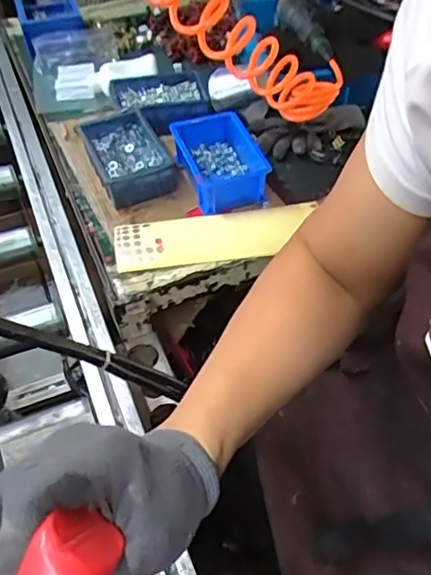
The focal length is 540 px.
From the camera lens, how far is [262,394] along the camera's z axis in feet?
1.124

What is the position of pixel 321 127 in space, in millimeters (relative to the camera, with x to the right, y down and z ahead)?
(160, -240, 827)

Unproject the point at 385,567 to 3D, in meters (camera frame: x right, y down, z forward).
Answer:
(0.136, 0.223, 0.418)

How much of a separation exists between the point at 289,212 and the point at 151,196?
0.612 feet

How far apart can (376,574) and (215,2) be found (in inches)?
23.51

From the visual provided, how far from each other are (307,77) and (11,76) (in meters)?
0.623

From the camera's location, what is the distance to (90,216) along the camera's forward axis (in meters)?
0.740

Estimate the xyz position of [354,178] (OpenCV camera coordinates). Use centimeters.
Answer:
(8.9, -7.0, 34.9)

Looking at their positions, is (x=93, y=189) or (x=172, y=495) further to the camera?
(x=93, y=189)

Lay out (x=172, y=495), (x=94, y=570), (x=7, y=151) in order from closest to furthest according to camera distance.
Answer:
(x=94, y=570) < (x=172, y=495) < (x=7, y=151)

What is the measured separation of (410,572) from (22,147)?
78.2 centimetres

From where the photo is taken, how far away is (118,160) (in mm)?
770

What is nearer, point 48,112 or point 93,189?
point 93,189

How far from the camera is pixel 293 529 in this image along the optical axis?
0.569 metres

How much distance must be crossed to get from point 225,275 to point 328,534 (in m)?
0.323

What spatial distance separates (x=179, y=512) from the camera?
259 millimetres

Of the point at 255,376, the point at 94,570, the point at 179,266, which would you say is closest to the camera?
the point at 94,570

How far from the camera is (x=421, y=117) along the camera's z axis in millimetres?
248

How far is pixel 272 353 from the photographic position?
0.356 metres

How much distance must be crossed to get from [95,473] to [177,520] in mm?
52

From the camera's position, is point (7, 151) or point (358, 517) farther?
point (7, 151)

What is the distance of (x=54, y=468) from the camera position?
0.751 ft

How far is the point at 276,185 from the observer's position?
78.4cm
